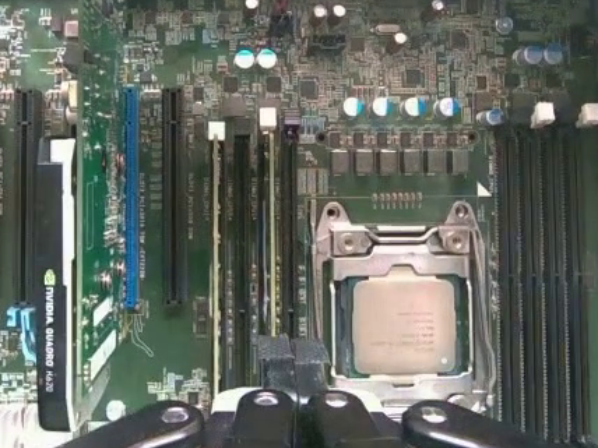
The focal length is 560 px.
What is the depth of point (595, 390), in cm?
23.6
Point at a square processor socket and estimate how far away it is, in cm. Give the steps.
Pixel: (404, 310)
Edge pixels: (404, 268), (404, 374)
Apparent size = 374 - 268 = 106 px
Actual size ~ 4.4 cm
Depth = focal length * actual size / apparent size = 560 * 4.4 / 106 = 23.2 cm
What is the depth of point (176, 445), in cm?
10.0
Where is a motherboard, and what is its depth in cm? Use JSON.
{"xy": [132, 187], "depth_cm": 23.0}
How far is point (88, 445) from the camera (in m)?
0.096
